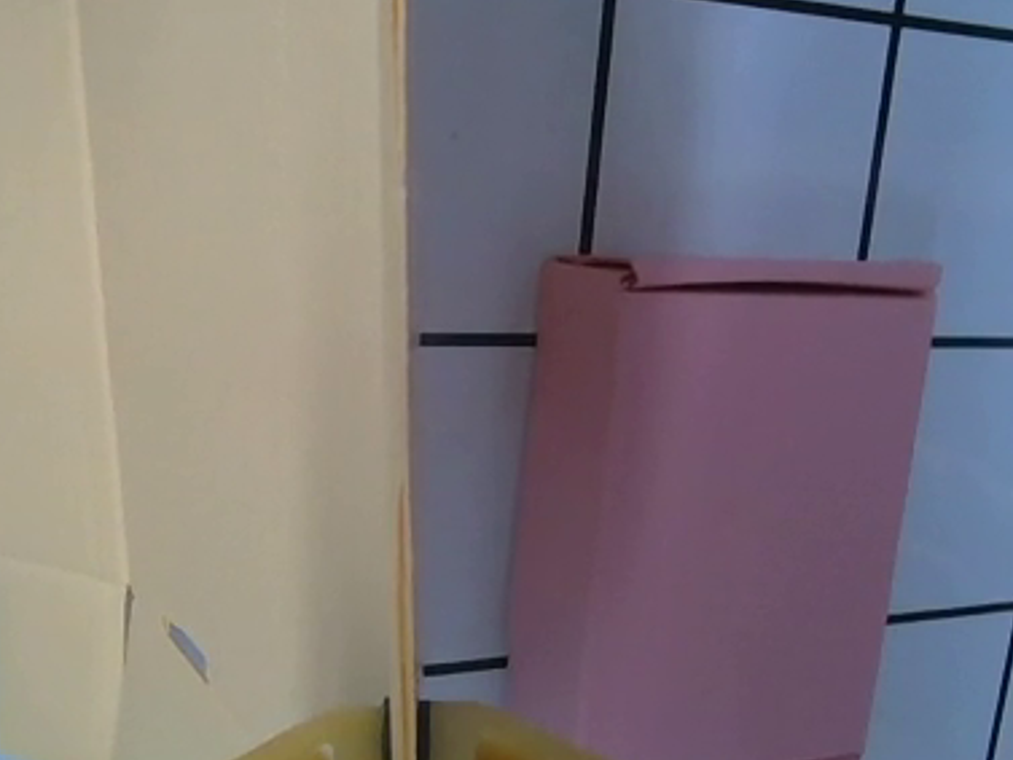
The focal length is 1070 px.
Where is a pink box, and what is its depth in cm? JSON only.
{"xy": [724, 406], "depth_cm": 27.9}
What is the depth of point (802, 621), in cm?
30.2
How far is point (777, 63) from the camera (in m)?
0.310
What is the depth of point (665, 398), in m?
0.272
